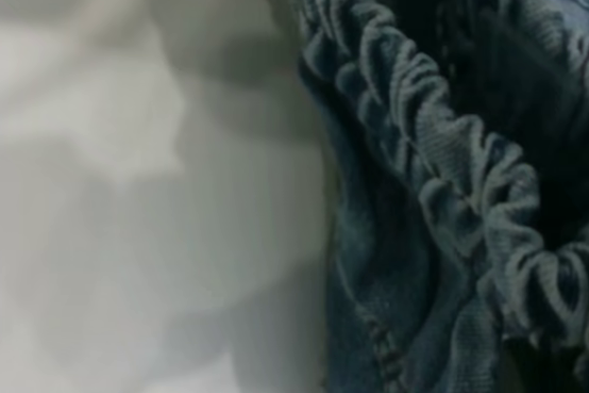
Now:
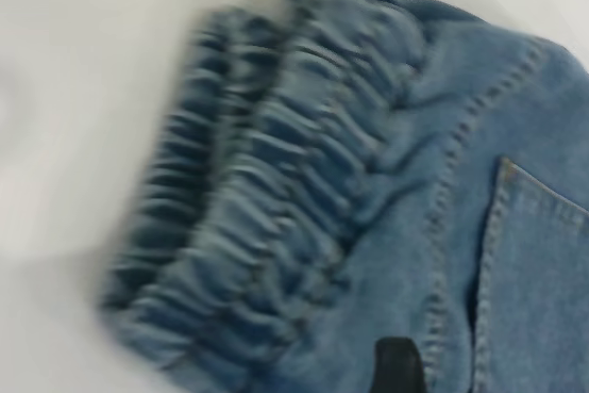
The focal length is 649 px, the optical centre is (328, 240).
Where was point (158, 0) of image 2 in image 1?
out of view
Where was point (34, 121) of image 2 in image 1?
out of view
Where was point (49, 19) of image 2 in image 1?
out of view
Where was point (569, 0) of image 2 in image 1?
out of view
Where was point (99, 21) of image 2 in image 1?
out of view
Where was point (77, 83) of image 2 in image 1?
out of view
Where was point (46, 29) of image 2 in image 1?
out of view
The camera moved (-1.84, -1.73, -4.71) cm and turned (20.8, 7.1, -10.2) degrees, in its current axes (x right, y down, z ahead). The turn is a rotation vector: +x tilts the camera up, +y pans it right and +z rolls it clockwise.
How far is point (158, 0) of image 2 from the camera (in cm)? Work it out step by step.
In image 1: out of view, so can't triangulate
Estimated depth ~ 19.7 cm
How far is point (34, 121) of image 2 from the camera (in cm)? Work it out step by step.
In image 1: out of view, so can't triangulate
Estimated depth ~ 17.6 cm
